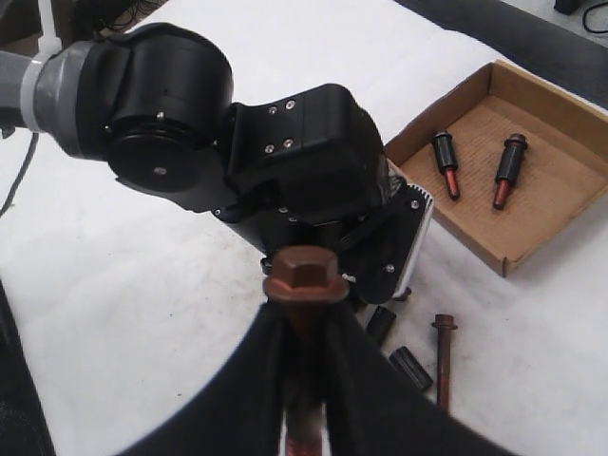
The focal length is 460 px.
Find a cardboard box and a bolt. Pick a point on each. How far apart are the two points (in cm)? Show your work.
Cardboard box: pixel (501, 102), depth ≈ 47.8 cm
Bolt: pixel (444, 325), depth ≈ 37.7 cm
Gap in the image plane ≈ 22.1 cm
Depth gap = 47.8 - 37.7 = 10.1 cm
Straight-line distance = √(gap in the image plane² + depth gap²) = √(22.1² + 10.1²) = 24.3 cm
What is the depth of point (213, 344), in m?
0.45
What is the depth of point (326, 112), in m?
0.22
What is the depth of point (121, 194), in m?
0.59
